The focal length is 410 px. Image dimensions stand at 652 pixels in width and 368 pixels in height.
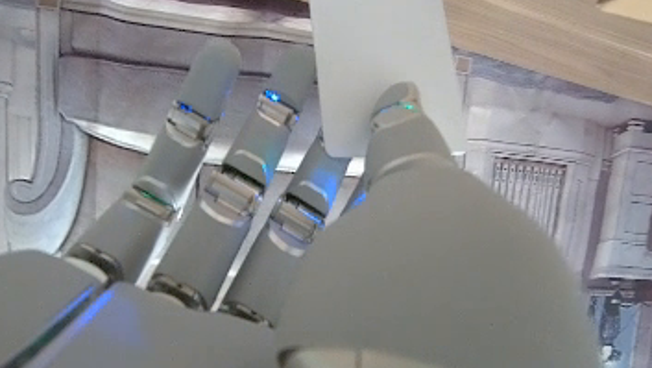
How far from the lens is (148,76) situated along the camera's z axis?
1.841ft

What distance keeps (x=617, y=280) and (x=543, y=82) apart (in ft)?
1.183

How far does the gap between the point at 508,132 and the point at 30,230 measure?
0.726 metres

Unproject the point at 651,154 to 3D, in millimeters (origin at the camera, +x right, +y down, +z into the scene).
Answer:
(565, -44, 754)

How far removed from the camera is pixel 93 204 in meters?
0.556

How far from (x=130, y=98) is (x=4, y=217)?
0.742ft

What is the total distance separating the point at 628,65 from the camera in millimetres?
586

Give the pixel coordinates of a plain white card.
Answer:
(381, 15)

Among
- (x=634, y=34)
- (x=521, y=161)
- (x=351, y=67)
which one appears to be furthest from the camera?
(x=521, y=161)

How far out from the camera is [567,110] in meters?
0.714

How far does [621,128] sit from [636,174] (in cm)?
8.2

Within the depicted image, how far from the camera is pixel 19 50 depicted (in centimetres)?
53.3

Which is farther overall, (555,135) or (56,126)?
(555,135)

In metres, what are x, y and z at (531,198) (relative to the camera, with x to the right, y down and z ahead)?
(0.343, 0.026, 0.711)

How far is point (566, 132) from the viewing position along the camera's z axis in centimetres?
71.7

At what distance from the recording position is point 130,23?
1.810 ft

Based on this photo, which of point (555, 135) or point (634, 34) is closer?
point (634, 34)

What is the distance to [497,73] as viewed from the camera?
684 millimetres
